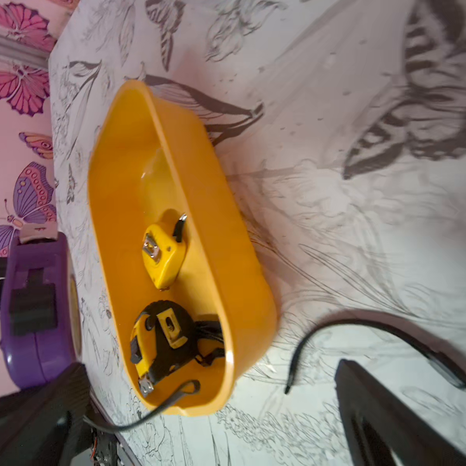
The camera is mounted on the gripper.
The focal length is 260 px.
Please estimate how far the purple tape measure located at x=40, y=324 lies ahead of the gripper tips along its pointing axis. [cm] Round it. 3 centimetres.
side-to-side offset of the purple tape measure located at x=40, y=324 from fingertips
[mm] 80 millimetres left.
